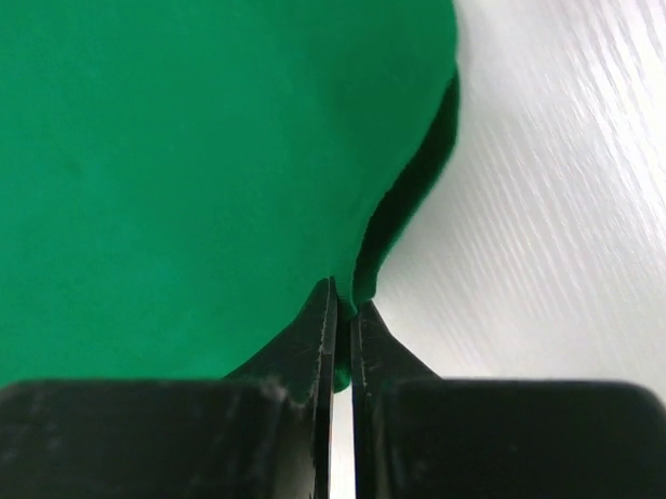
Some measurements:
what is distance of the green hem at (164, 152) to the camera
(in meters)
0.211m
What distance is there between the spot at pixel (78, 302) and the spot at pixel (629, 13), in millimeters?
280mm
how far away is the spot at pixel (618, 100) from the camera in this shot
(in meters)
0.145m
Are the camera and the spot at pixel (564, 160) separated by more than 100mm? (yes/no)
yes
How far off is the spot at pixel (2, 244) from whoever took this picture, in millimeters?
267mm
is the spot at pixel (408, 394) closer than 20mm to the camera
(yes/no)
no
